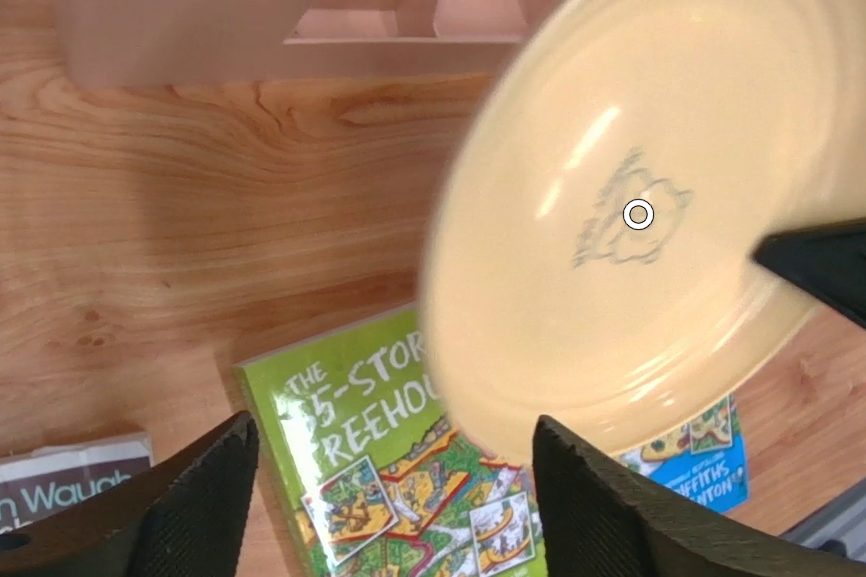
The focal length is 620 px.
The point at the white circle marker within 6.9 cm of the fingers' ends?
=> no
